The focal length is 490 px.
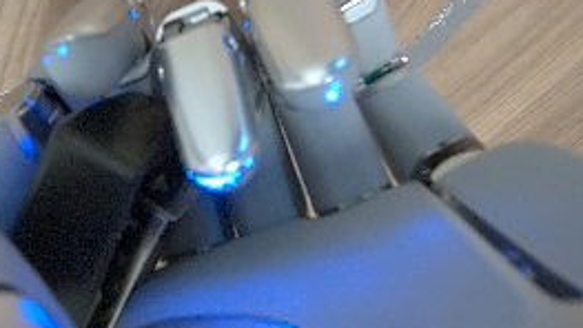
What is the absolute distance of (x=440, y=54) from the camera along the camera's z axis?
272mm

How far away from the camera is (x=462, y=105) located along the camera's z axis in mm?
307

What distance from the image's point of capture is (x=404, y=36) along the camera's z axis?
0.255 metres

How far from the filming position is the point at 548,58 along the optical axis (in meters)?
0.297

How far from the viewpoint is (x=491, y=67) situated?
0.289m
